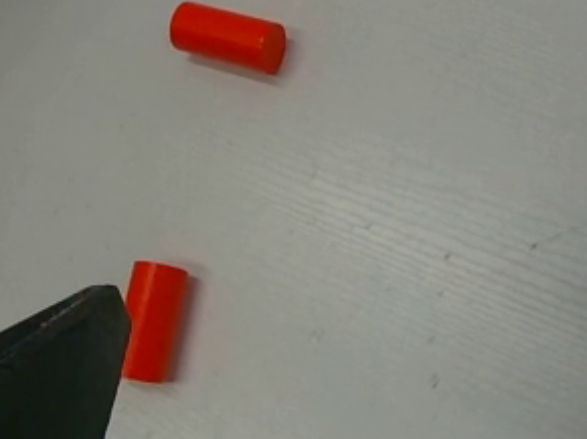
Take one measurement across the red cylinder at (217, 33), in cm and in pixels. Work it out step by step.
True size ≈ 5.5 cm
Edge pixels: (171, 21), (284, 51)
Size in pixels = √((284 - 171)² + (51 - 21)²) = 117 px
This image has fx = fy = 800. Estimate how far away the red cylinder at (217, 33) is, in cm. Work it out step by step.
Depth = focal length · true size / size in pixels = 800 · 5.5 / 117 = 37.6 cm
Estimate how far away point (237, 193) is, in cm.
36.2
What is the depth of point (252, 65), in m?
0.364
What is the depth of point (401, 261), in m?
0.335
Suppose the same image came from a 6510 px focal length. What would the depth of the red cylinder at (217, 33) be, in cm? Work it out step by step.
Depth = focal length · true size / size in pixels = 6510 · 5.5 / 117 = 306.0 cm
